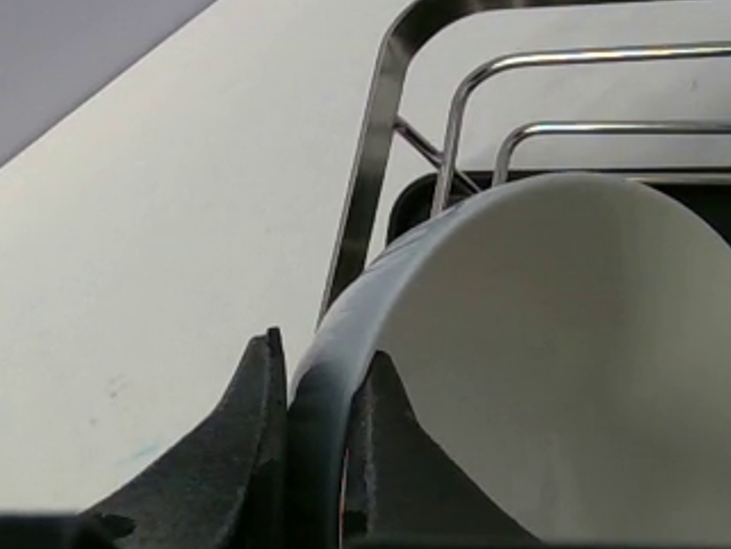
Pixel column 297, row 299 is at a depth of 36 centimeters.
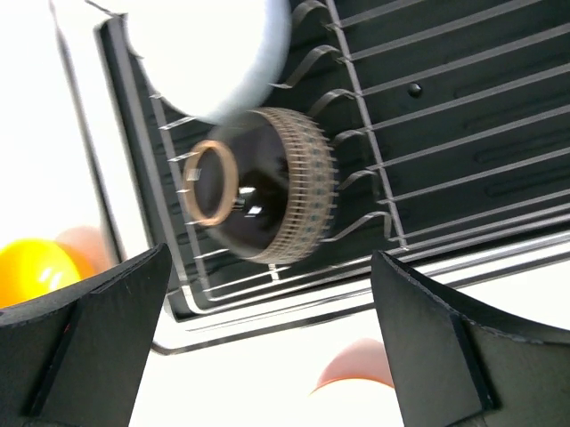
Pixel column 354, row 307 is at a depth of 21 centimeters.
